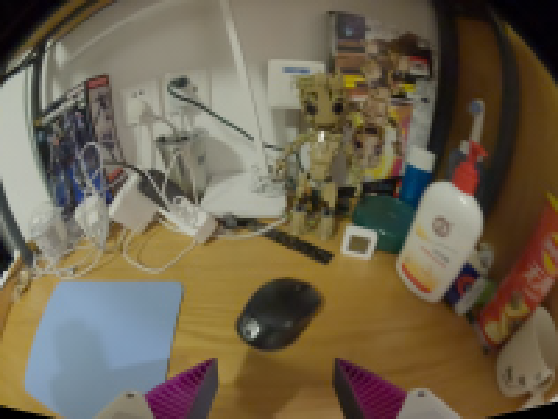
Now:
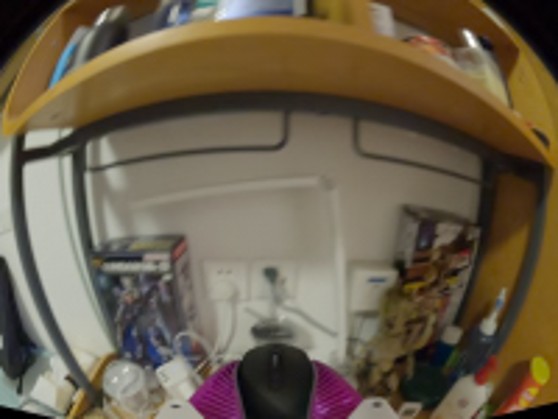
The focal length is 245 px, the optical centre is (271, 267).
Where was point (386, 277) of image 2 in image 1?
[308, 68]
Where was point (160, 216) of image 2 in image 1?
[89, 69]
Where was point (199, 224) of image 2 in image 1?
[118, 61]
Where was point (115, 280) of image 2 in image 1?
[49, 130]
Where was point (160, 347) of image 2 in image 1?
[81, 184]
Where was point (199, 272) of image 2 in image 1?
[118, 102]
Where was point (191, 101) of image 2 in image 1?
out of view
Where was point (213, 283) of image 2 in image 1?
[128, 107]
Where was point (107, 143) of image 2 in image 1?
out of view
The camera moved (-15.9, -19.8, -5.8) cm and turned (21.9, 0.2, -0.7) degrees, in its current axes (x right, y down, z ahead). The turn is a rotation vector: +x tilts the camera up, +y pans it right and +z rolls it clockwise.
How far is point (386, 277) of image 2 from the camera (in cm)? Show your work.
Same point in image 1: (308, 68)
Lens distortion: too large to triangulate
Estimated depth ≈ 42.7 cm
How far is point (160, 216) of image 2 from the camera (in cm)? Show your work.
Same point in image 1: (89, 69)
Lens distortion: too large to triangulate
Estimated depth ≈ 43.1 cm
